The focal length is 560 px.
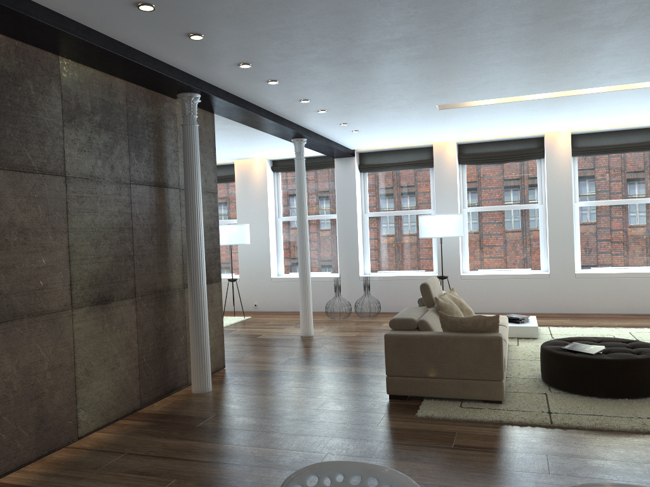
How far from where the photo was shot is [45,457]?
3.96 meters

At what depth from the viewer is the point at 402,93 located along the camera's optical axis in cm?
617

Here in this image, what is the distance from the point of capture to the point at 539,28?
4.31 m

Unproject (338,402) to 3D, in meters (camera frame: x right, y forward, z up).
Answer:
(0.11, 4.96, -1.41)

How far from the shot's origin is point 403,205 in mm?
10515

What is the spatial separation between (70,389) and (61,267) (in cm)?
92

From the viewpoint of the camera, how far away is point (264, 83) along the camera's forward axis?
553 centimetres

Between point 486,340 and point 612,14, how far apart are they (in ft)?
8.68

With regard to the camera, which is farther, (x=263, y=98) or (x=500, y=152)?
(x=500, y=152)

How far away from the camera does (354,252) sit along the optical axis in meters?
10.5

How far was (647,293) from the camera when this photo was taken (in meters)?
8.94

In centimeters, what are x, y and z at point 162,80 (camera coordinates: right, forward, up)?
(-142, 492, 143)

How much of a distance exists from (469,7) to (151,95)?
299 cm

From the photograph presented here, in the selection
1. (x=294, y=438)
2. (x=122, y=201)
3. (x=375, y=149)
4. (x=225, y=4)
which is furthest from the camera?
(x=375, y=149)

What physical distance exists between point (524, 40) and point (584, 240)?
587 cm

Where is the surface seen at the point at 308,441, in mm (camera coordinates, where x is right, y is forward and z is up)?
(-117, 4071, -1430)

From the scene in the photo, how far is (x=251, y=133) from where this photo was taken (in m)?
8.20

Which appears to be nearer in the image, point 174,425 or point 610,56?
point 174,425

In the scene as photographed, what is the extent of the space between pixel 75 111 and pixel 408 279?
6.94 meters

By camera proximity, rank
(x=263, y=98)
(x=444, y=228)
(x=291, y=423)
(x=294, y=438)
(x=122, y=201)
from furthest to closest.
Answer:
1. (x=444, y=228)
2. (x=263, y=98)
3. (x=122, y=201)
4. (x=291, y=423)
5. (x=294, y=438)

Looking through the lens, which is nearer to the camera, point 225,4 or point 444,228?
point 225,4

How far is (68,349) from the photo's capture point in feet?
13.8

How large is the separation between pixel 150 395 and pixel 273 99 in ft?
10.9
